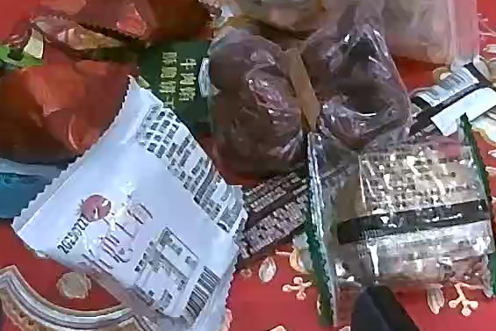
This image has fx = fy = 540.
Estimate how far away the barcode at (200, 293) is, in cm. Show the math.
True size: about 1.7 cm
Endpoints: (187, 321), (212, 272)
Size in pixels = sqrt((212 - 187)^2 + (321 - 272)^2) = 55 px
Distance from the camera = focal length * true size / size in pixels = 540 * 1.7 / 55 = 16.7 cm
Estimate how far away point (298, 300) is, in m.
0.178
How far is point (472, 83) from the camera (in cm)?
21.0
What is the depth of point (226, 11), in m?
0.262
